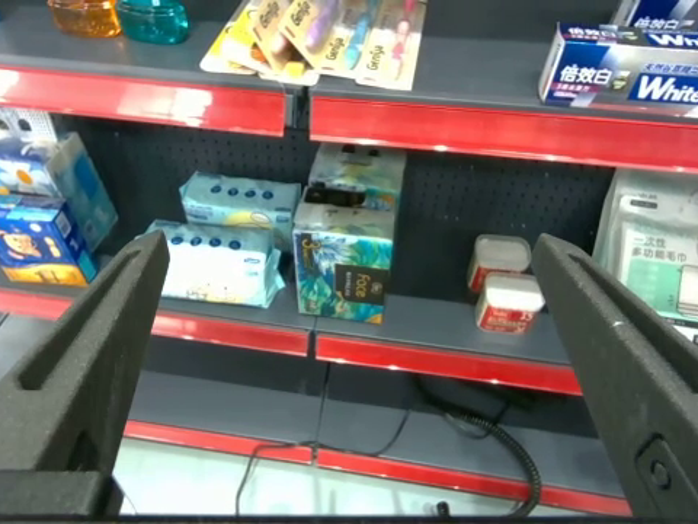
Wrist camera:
Input: Range to the surface at (406, 302)?
Output: 30.7 in
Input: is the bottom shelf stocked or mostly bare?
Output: the bottom shelf is mostly bare, with just some cable on it.
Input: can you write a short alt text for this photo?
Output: a robot gripper reaches toward store shelves with red edges, holding tissue packs, boxes and other toiletries.
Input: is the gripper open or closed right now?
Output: it's open
Input: Does the camera see the green box @ (348, 249) at a greater distance than the surface at (509, 401)?
Output: no
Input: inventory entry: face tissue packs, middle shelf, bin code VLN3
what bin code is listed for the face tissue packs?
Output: VLN3
Input: Is the surface at (582, 421) less than 80 in away from where the picture was taken?
Output: yes
